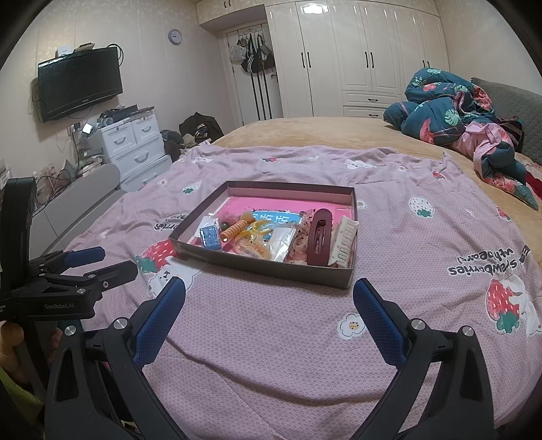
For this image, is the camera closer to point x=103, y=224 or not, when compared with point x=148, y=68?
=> Yes.
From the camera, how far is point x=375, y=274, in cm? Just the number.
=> 26.0
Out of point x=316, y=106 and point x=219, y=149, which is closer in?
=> point x=219, y=149
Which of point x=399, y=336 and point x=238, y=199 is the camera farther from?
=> point x=238, y=199
